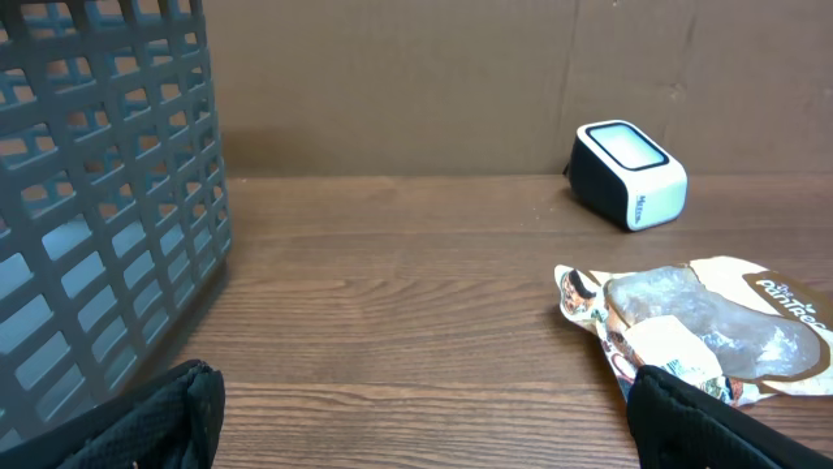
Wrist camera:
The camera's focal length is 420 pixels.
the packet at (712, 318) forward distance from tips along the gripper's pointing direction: 171 mm
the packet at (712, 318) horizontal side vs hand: Right
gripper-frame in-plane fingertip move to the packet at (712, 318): 209 mm right, 111 mm down
